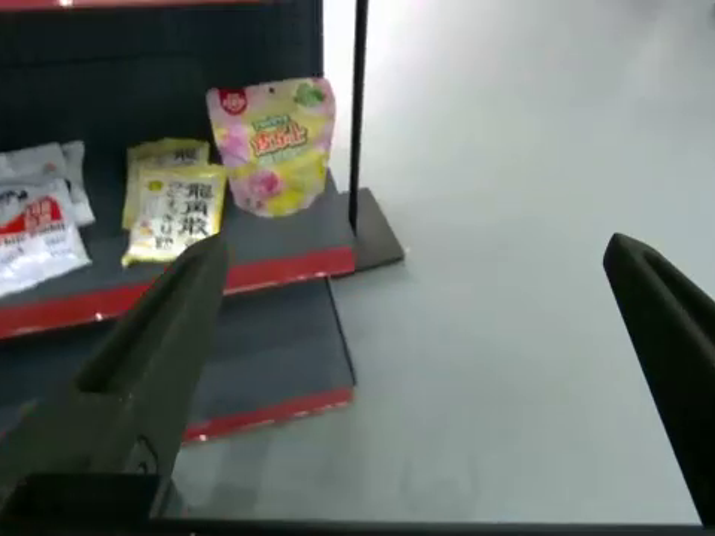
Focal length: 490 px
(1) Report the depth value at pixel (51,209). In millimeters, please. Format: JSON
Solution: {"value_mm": 707}
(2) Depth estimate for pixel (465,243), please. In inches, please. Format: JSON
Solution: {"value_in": 57.8}
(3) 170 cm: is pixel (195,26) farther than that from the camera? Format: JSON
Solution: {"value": false}
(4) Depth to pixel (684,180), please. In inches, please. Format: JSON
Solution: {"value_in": 68.9}
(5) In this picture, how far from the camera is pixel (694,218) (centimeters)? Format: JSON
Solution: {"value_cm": 163.8}
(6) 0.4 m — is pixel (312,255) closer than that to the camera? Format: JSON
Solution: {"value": false}
